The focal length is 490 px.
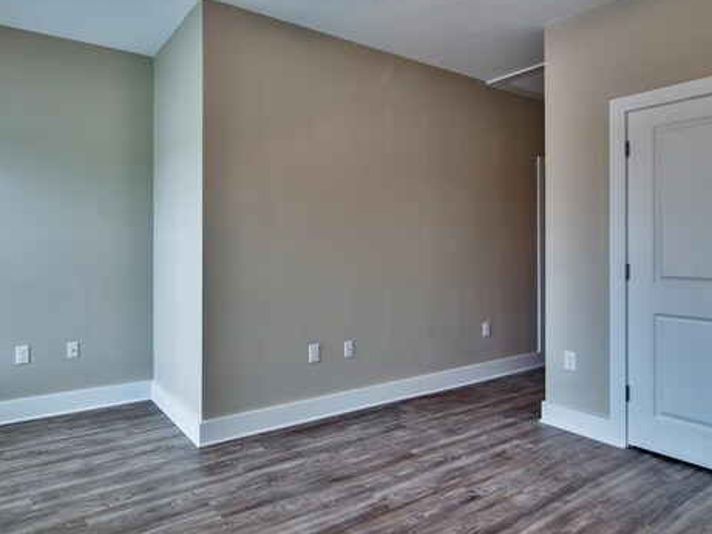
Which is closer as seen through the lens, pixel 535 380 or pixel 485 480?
pixel 485 480

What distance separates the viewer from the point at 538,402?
13.6 feet

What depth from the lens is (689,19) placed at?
292 centimetres

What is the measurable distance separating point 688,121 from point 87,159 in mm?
4001

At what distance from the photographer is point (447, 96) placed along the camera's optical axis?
14.4 feet

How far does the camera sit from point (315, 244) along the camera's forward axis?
3.59 meters

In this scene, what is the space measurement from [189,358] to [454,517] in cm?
189

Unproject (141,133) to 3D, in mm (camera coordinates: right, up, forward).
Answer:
(-1744, 1085, 3844)

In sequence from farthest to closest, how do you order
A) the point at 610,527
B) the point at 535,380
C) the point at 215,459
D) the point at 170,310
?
the point at 535,380 → the point at 170,310 → the point at 215,459 → the point at 610,527

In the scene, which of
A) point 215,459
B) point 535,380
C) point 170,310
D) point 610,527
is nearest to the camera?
point 610,527

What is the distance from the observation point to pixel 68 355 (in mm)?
3580

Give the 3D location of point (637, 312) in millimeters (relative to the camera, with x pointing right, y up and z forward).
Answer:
(1723, -275, 3201)

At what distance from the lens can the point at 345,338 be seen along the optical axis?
3776mm

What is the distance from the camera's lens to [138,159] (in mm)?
3837

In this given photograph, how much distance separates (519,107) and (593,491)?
3641 millimetres

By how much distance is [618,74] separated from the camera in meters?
3.21

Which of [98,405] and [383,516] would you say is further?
[98,405]

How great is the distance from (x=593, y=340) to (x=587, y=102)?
1583mm

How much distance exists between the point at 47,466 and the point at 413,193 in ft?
10.5

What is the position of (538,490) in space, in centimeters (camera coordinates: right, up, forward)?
(94, -115, 269)

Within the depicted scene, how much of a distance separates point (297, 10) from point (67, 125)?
1.92m

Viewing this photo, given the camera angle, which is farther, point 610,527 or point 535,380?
point 535,380

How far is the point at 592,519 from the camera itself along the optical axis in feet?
7.97
